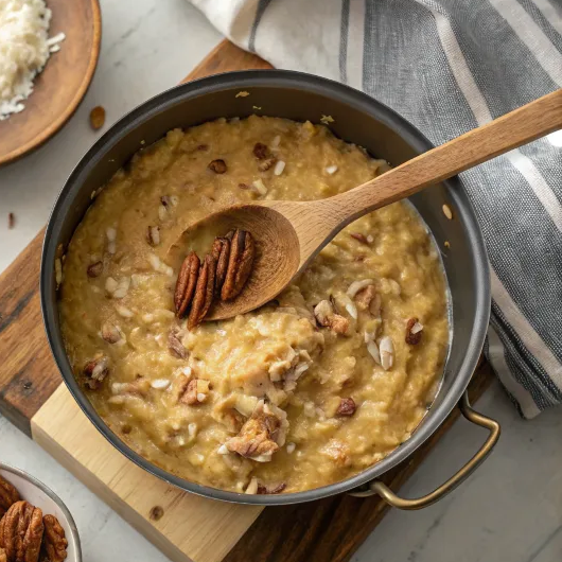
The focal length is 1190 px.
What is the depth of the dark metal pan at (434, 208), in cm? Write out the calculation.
Opposite edges: (39, 288), (490, 288)
Actual span ≈ 22.6 cm
Span in pixels = 490 − 39 = 451 px
Distance = focal length × actual span ÷ span in pixels = 1190 × 22.6 ÷ 451 = 59.6 cm
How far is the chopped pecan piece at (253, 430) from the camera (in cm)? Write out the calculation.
Opposite edges: (268, 404), (228, 451)
Actual span ≈ 3.0 cm
Span in pixels = √((268 − 228)² + (451 − 404)²) = 62 px
Distance = focal length × actual span ÷ span in pixels = 1190 × 3.0 ÷ 62 = 57.6 cm
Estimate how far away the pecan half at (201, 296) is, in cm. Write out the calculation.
Opposite edges: (210, 254), (193, 328)
Actual span ≈ 3.8 cm
Span in pixels = √((210 − 193)² + (328 − 254)²) = 76 px
Distance = focal length × actual span ÷ span in pixels = 1190 × 3.8 ÷ 76 = 59.5 cm
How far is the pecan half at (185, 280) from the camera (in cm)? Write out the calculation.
Opposite edges: (194, 252), (177, 316)
Actual span ≈ 3.3 cm
Span in pixels = √((194 − 177)² + (316 − 252)²) = 66 px
Distance = focal length × actual span ÷ span in pixels = 1190 × 3.3 ÷ 66 = 59.5 cm
